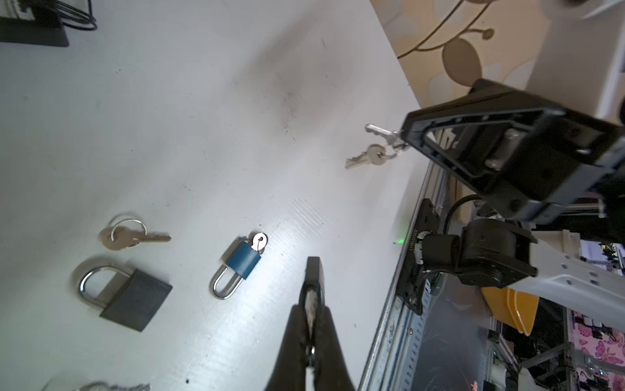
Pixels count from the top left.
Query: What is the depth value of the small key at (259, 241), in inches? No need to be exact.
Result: 9 in
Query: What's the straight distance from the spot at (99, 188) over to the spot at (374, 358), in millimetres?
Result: 371 mm
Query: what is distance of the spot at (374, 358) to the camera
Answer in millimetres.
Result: 318 mm
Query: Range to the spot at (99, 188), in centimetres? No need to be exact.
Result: 15 cm
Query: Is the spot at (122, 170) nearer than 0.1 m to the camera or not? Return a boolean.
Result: False
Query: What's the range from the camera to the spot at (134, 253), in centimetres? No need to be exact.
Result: 16 cm
